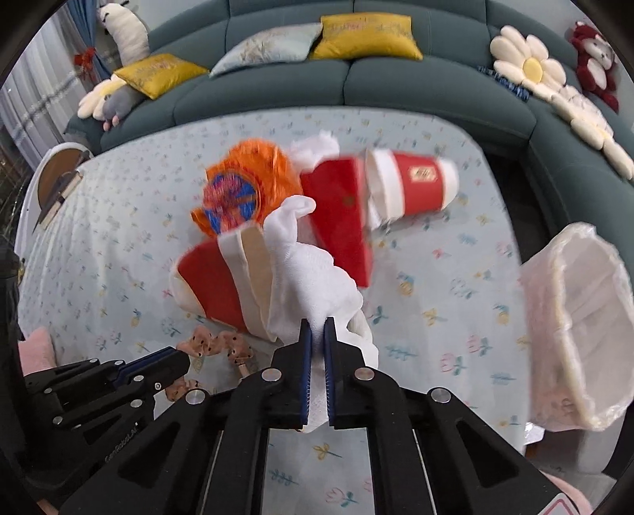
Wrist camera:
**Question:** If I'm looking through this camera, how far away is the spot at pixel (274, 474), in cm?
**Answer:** The depth is 13.3 cm.

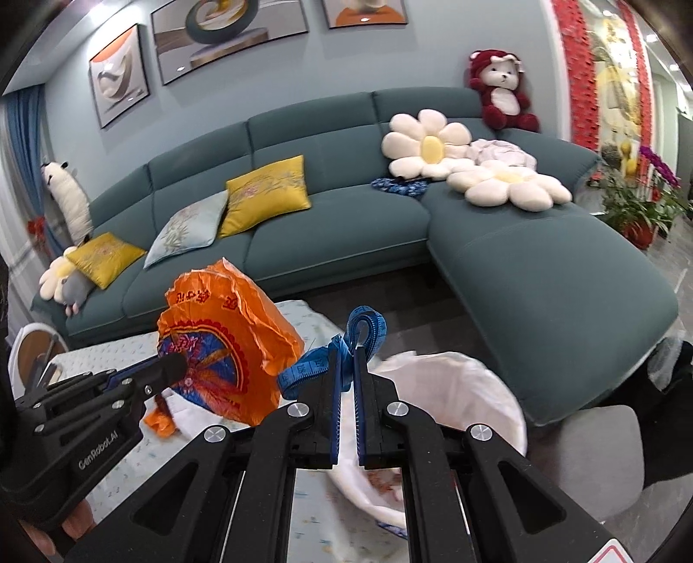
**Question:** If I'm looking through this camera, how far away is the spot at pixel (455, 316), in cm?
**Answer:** The depth is 103.3 cm.

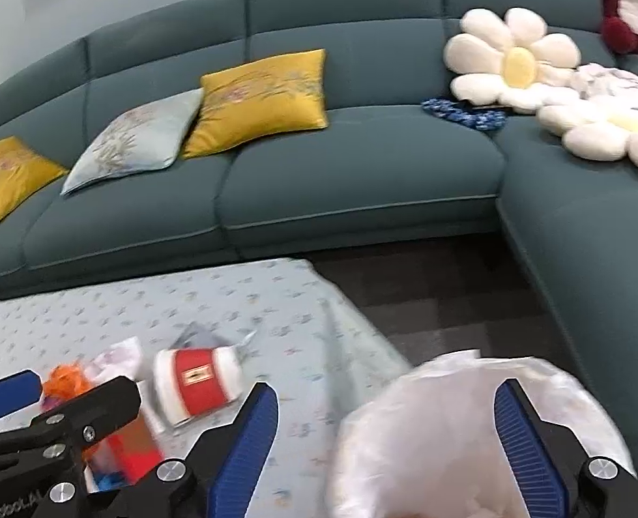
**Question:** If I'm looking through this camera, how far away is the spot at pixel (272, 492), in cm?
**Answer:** The depth is 31.3 cm.

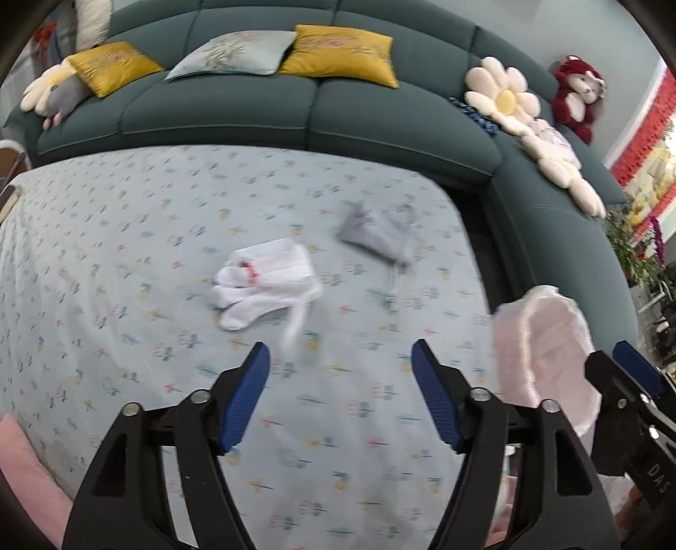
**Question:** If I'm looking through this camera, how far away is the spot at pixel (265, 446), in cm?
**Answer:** The depth is 18.3 cm.

